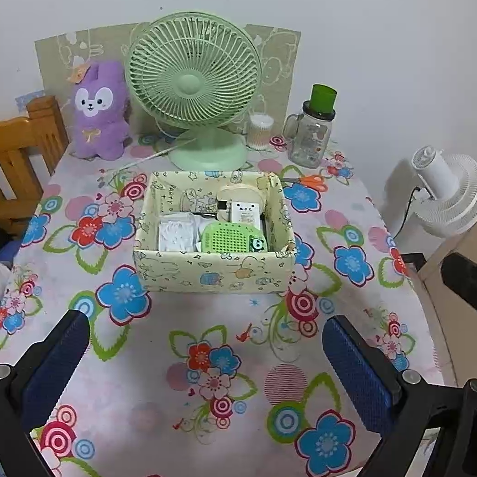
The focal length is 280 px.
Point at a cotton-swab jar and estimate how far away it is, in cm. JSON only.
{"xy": [260, 123], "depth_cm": 58.6}
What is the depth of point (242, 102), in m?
0.416
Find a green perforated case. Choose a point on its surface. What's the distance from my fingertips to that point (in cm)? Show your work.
Where the fingertips would meet: pixel (203, 305), depth ≈ 13.1 cm
Green perforated case: pixel (222, 238), depth ≈ 38.4 cm
Forward = object depth - fingertip depth = 38.4 - 13.1 = 25.3 cm
Right of the fingertips ≈ 2.6 cm
Down from the fingertips ≈ -2.7 cm
Straight-line distance = √(forward² + right² + down²) = √(25.3² + 2.6² + (-2.7)²) = 25.6 cm
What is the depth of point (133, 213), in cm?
49.2
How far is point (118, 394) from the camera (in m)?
0.296
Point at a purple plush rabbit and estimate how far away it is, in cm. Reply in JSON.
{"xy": [101, 93], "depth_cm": 50.6}
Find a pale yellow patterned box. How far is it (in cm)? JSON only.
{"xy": [172, 191], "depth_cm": 43.5}
